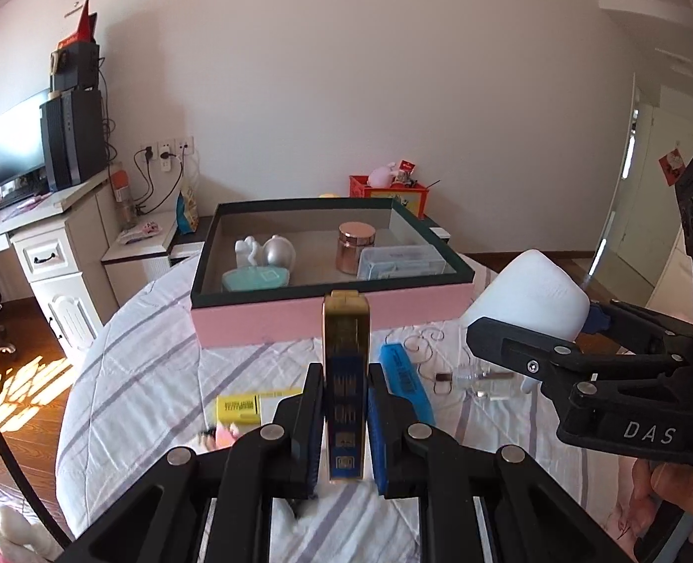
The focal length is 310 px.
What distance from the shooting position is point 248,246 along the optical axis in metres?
0.329

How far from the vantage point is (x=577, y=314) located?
0.358 feet

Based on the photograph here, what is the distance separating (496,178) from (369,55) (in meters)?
1.079

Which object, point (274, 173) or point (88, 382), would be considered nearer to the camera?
point (88, 382)

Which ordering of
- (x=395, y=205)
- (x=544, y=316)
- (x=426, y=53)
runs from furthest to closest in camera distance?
(x=426, y=53) → (x=395, y=205) → (x=544, y=316)

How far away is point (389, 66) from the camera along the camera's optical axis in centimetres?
119.9

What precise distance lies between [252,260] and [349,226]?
127 millimetres

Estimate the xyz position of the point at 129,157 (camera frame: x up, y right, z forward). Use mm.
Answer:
(573, -975, 1045)

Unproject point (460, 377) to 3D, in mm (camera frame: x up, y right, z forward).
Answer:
(-81, 98, 240)

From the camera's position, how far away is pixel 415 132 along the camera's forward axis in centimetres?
141.8

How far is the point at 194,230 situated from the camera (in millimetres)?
1179

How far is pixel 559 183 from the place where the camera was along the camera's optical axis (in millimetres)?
1859

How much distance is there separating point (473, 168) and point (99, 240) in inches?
75.53

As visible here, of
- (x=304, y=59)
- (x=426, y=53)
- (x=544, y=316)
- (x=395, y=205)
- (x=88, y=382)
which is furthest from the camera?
(x=426, y=53)

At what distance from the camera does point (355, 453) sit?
105mm

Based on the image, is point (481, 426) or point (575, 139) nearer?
point (481, 426)

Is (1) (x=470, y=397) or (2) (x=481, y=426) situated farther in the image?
(1) (x=470, y=397)

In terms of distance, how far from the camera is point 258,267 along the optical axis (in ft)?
1.047

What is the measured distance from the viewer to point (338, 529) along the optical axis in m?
0.142

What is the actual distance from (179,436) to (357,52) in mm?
1520

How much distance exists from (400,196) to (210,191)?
2.882 ft

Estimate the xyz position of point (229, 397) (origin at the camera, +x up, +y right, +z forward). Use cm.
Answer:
(-8.9, -9.0, 21.1)

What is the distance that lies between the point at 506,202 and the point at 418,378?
198.5cm
